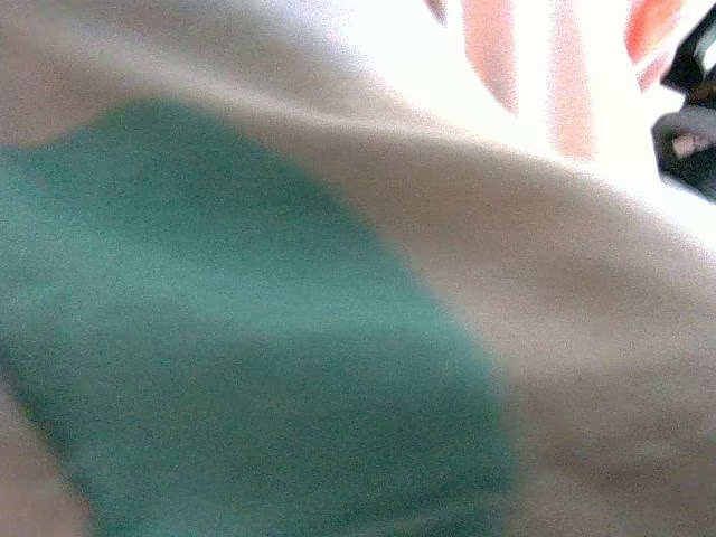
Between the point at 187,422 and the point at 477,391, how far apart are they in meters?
0.053

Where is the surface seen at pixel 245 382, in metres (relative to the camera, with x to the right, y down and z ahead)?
(-0.021, 0.021, 0.083)

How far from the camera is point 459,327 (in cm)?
8.7

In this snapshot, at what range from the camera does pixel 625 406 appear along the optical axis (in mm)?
79

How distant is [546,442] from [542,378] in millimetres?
11

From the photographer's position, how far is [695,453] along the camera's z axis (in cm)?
6.6

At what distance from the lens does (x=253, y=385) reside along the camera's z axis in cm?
8.3

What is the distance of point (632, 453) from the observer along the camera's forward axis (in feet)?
0.252

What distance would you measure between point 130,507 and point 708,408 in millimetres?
98

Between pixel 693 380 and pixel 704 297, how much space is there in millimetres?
14

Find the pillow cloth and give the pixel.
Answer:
[336,280]

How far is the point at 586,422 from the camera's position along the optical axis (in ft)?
0.261

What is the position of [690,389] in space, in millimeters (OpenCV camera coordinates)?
(55, 20, 74)

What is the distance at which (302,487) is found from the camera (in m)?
0.079

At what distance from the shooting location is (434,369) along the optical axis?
8.3 centimetres
